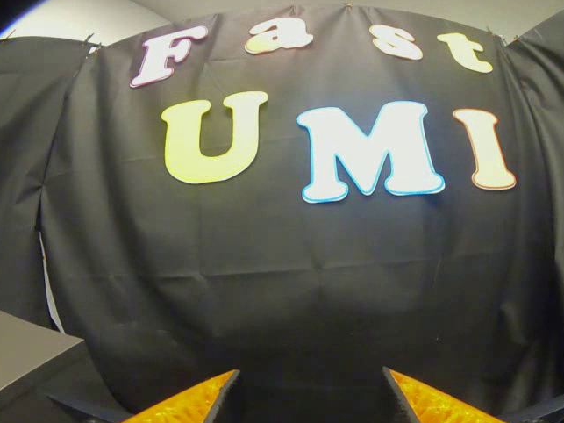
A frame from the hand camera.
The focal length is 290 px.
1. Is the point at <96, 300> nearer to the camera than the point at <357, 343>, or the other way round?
the point at <357, 343>
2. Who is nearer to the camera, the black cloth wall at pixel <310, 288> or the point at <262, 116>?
the black cloth wall at pixel <310, 288>
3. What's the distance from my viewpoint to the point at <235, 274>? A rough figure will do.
28 in
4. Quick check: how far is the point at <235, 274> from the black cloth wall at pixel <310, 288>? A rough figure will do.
8 in
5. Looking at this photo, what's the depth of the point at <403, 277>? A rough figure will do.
25 in
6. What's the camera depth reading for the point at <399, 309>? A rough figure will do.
24 in
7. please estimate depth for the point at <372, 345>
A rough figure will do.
24 in
